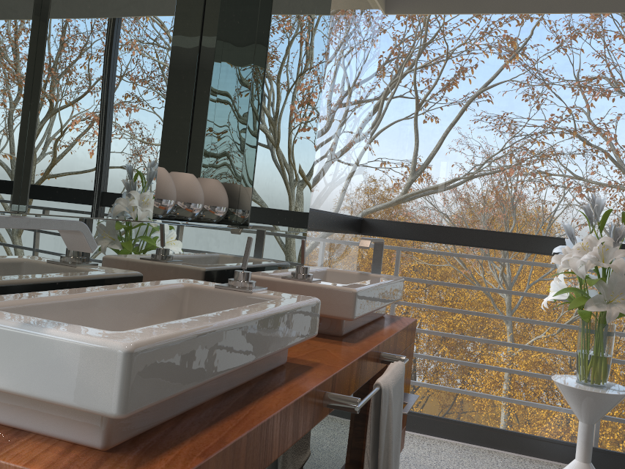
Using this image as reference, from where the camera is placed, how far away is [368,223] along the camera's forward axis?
351cm

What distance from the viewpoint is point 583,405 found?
2.68m

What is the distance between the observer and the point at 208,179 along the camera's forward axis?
6.24ft

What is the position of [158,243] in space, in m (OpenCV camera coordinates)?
(-0.37, 0.02, 1.54)

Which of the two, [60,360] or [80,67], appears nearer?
[60,360]

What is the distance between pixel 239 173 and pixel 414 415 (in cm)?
197

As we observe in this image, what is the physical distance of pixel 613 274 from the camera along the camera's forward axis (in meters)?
2.61

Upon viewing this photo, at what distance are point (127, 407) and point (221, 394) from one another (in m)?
0.39

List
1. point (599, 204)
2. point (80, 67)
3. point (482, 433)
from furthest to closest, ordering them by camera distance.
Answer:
point (482, 433)
point (599, 204)
point (80, 67)

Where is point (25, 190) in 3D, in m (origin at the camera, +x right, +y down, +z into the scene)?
(-0.49, -0.08, 1.09)

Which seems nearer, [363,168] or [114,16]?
[114,16]

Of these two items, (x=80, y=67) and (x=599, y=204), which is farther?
(x=599, y=204)

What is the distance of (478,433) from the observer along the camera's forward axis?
10.9 feet

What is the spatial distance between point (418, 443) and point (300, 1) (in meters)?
2.18

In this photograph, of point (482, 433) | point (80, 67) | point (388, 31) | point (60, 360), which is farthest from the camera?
point (388, 31)

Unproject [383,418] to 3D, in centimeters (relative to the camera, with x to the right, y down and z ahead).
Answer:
(16, 42, 150)

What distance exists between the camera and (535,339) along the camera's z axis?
110ft

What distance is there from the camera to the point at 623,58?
506 cm

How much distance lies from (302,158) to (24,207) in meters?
1.44

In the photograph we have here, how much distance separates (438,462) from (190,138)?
75.2 inches

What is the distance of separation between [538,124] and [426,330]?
3043mm

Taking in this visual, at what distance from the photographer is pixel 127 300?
4.03ft

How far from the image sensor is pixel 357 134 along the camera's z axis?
1386 cm
